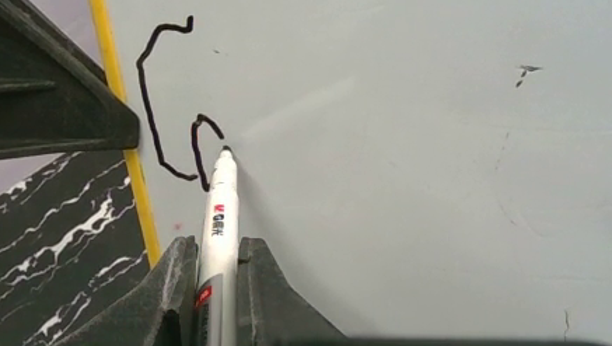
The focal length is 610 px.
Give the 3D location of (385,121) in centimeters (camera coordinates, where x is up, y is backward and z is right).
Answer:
(1.6, -19.0, 2.4)

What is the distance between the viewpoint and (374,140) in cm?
19.5

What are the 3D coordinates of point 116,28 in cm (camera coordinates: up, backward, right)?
(4.9, -20.3, -6.5)

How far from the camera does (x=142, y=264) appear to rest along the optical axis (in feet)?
1.448

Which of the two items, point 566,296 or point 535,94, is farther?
point 566,296

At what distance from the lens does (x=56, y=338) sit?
0.409m

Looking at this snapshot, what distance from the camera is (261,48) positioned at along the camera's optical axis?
0.192 metres

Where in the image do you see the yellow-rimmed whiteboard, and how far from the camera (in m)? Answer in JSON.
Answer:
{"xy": [524, 258], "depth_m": 0.197}

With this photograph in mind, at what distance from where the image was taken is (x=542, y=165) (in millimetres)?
181

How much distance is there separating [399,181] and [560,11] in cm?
6.7

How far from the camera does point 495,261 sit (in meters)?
0.201

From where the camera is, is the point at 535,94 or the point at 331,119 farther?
the point at 331,119

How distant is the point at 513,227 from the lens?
19.4 cm

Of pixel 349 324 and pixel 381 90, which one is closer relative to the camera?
pixel 381 90

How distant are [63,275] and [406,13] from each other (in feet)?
1.202

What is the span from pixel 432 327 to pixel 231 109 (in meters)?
0.105

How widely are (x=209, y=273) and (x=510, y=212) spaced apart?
0.103m

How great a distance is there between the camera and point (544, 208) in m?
0.187
